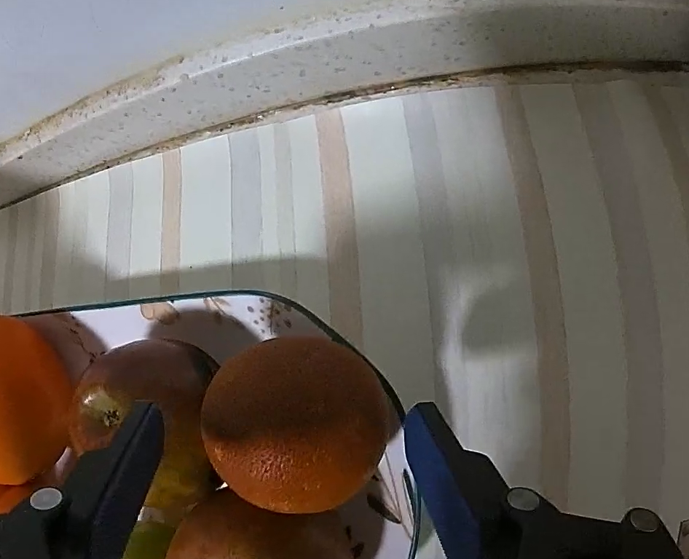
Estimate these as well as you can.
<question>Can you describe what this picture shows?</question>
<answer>A gripper with two dark fingers is reaching over a patterned dish of fruit, including oranges, that sits on a striped surface beside a stained, pale curved edge.</answer>
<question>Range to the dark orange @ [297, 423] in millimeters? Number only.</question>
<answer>107</answer>
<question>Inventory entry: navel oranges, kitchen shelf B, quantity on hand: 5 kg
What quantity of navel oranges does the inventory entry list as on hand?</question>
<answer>The entry lists 5 kg of navel oranges on hand.</answer>
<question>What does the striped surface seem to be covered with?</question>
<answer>It seems to be covered with fabric or a smooth printed sheet.</answer>
